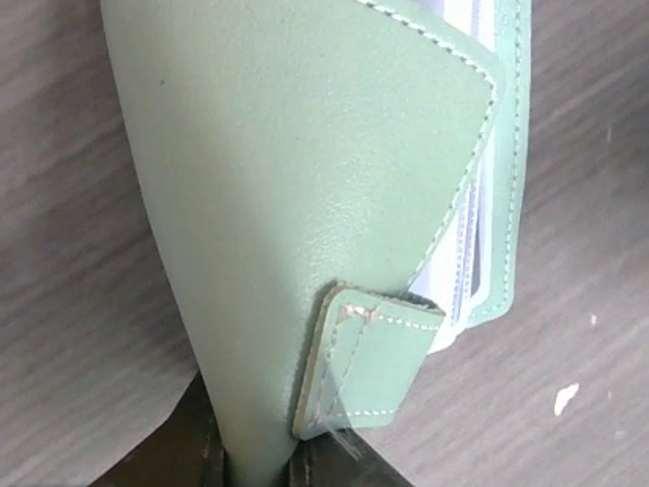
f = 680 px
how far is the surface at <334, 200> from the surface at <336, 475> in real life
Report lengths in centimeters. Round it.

4cm

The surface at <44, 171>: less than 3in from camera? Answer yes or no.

No

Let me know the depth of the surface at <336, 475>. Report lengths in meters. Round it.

0.08m

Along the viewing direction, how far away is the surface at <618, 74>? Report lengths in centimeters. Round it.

17cm

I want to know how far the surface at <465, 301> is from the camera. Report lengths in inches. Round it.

7in

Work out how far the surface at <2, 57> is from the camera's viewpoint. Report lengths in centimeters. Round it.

11cm

